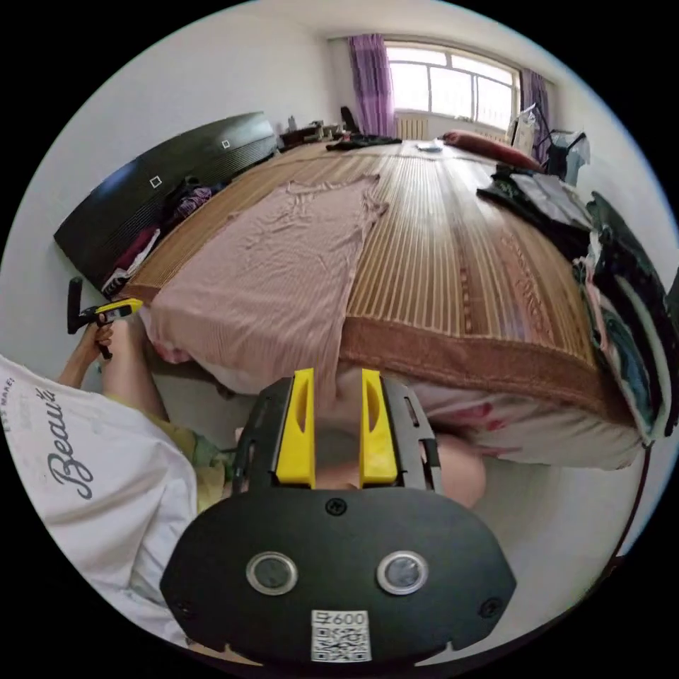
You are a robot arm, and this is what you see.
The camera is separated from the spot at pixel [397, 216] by 414 mm.
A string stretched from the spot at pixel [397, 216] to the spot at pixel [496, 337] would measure 377 mm.
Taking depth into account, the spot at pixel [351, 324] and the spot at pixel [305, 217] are 393 mm apart.
